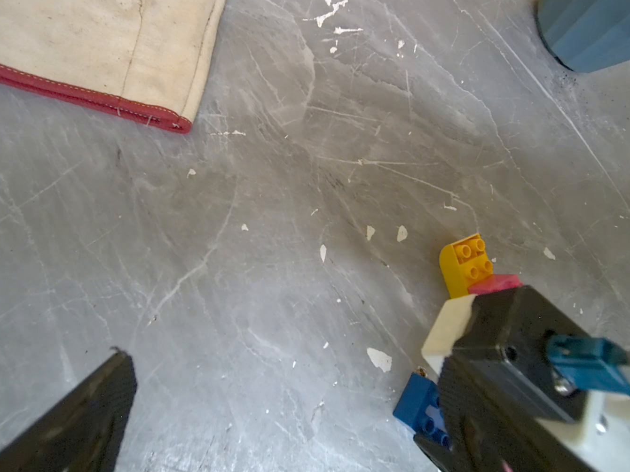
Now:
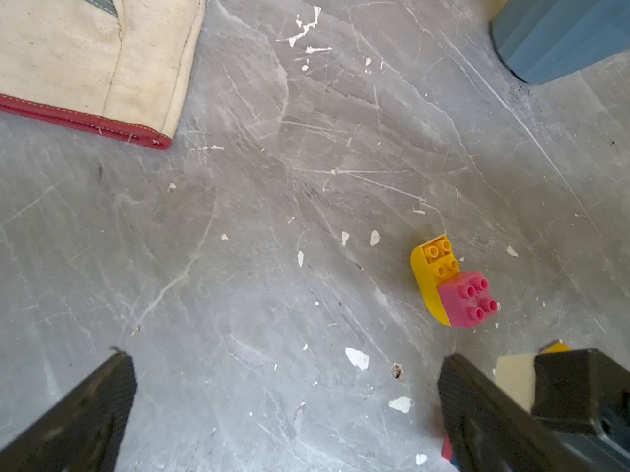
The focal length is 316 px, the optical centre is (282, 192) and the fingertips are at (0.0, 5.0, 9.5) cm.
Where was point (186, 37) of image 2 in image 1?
[209, 14]
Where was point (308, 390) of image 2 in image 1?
[327, 390]
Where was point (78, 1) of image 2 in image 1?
out of view
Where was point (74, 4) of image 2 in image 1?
out of view
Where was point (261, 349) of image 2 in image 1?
[280, 345]
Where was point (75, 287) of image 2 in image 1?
[92, 273]
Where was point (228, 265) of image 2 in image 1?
[247, 256]
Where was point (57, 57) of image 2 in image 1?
[75, 33]
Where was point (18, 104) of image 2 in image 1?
[35, 82]
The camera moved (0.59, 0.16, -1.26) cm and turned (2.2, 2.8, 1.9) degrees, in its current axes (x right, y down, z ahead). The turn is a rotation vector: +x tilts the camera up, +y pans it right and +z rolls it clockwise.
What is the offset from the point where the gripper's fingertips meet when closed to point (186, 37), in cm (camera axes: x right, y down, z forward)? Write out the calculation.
In image 1: (209, 14)
Lens distortion: small
Without the rotation = (209, 14) rotated by (-2.2, -2.8, -1.9) degrees = (189, 30)
Parallax in y = 30 − 37 = -7 px, too small to triangulate
Depth ≈ 24.3 cm
Right of the camera ≈ -7.4 cm
Down from the camera ≈ -11.2 cm
Offset = (right, down, depth) − fingertips = (-7.4, -11.2, 24.3) − (0.0, 5.0, 9.5) = (-7.4, -16.2, 14.8) cm
Between the fingers? no
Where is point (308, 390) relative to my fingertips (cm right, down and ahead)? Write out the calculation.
In image 1: (327, 390)
Lens distortion: small
Without the rotation = (327, 390) rotated by (-2.2, -2.8, -1.9) degrees = (319, 405)
Parallax in y = 405 − 390 = 15 px
Pixels from centre = 405 − 192 = 213 px
Depth = (focal length × move down − pixels from centre × move ahead) ÷ parallax = (316 × 0.16 − 213 × (-1.26)) ÷ 15 = (50.56 − (-268.38)) ÷ 15 = 318.94 ÷ 15 = 21.3 cm
Right of the camera ≈ 1.7 cm
Down from the camera ≈ 12.5 cm
Offset = (right, down, depth) − fingertips = (1.7, 12.5, 21.3) − (0.0, 5.0, 9.5) = (1.7, 7.5, 11.8) cm
Between the fingers? no
